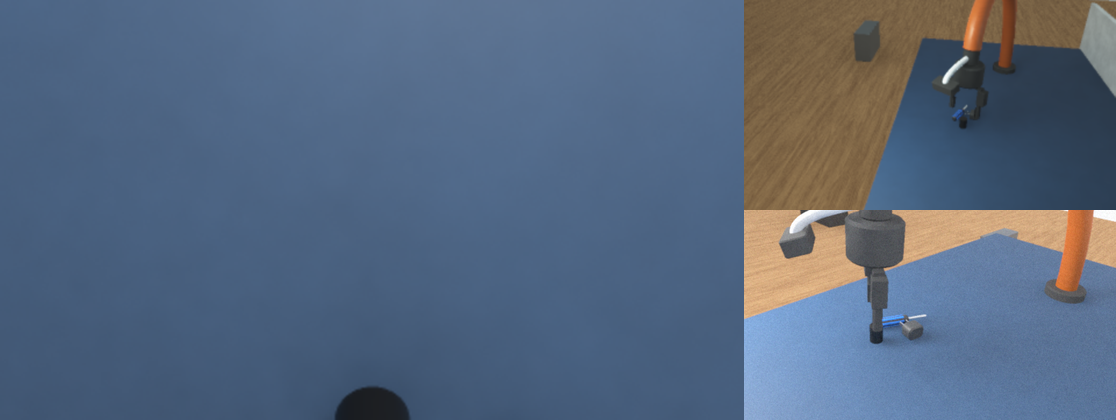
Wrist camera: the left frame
the surface at <307, 106> to the surface at <239, 235> dist (centimetres): 4.0
the surface at <628, 361> to the surface at <308, 130> dist (centimetres): 11.1
the surface at <175, 52> to the surface at <94, 4> dist (centimetres): 2.3
depth to the surface at <175, 52> (centimetres): 15.4
foreground pick, the surface at <628, 361> vs the surface at <94, 4>: surface at <94, 4>
the surface at <307, 106> depth from viewpoint (centimetres): 15.8
distance from camera to the surface at <44, 90> (centimetres): 15.5
the surface at <239, 235> depth from viewpoint (centimetres): 16.5
